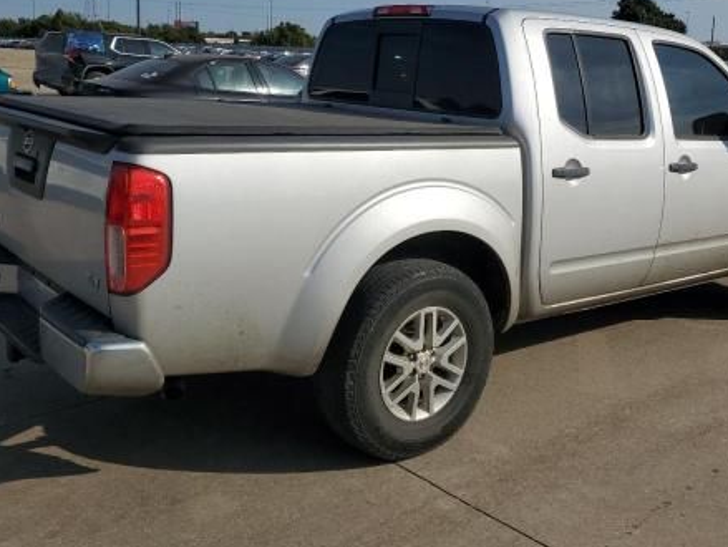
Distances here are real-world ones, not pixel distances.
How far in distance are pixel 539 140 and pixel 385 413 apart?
4.64 feet

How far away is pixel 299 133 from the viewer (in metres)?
3.24

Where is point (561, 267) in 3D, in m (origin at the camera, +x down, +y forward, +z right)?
(-0.03, 4.24, 0.94)

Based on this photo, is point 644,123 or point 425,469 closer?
point 425,469

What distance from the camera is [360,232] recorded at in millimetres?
3396

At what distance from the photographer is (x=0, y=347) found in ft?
16.5

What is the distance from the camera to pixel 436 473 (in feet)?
12.2

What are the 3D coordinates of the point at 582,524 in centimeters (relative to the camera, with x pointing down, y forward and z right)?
(92, 330, 80)

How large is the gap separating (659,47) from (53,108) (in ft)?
10.1

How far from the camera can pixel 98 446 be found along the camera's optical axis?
12.9ft

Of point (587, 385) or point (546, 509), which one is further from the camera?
point (587, 385)

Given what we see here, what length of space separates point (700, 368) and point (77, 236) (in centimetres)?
339

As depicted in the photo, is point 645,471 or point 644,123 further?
point 644,123

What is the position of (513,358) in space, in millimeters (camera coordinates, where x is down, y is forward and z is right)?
(476, 5010, 834)

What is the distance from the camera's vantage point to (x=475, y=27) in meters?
4.26

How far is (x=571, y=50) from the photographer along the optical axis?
432 cm

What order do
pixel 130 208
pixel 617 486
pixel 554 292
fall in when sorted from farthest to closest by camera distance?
1. pixel 554 292
2. pixel 617 486
3. pixel 130 208

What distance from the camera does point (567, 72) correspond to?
4270mm

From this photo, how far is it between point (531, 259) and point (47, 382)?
245 cm

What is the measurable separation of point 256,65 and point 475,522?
29.7ft

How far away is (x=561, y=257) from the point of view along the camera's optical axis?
422 cm

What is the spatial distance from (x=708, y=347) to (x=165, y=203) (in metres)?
3.62

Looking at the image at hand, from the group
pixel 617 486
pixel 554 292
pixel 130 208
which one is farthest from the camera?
pixel 554 292
